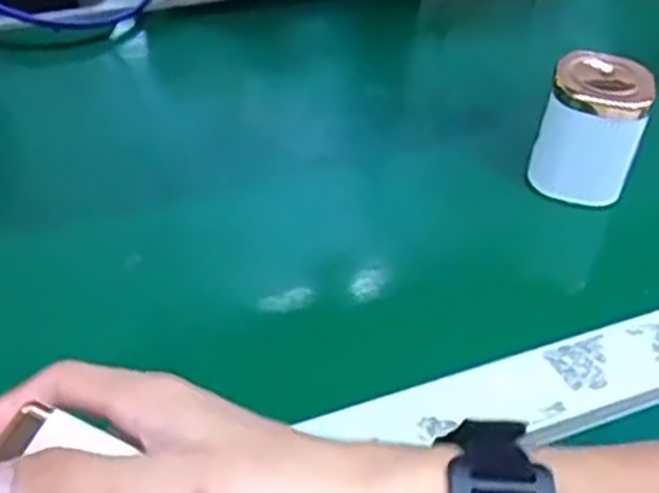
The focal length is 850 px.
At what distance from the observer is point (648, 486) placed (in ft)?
0.94

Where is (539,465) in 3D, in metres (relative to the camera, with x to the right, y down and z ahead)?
(0.068, 0.071, 0.282)

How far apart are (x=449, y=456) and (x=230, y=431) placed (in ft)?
0.23

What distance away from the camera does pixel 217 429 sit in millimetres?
271

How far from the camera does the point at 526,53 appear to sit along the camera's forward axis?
0.77 metres

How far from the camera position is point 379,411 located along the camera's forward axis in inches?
15.07

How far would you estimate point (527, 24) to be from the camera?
0.77 metres

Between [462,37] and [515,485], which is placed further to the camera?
[462,37]

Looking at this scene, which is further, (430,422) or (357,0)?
(357,0)

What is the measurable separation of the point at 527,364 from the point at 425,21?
1.368 ft

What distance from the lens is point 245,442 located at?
0.27 m

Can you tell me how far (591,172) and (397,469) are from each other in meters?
0.28

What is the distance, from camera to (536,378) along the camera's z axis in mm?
402

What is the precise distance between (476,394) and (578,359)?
0.06m

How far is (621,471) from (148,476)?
15.4cm

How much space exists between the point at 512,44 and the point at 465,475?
0.57 meters

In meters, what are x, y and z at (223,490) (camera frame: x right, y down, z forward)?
(-0.031, 0.072, 0.251)

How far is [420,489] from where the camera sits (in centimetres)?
27.2

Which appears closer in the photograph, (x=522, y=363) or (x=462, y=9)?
(x=522, y=363)

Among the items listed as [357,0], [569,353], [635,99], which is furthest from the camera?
[357,0]

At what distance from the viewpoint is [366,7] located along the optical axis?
0.71 metres

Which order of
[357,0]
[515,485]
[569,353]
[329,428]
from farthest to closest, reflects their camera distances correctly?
[357,0], [569,353], [329,428], [515,485]

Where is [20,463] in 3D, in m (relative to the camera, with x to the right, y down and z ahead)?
(-0.092, 0.065, 0.252)
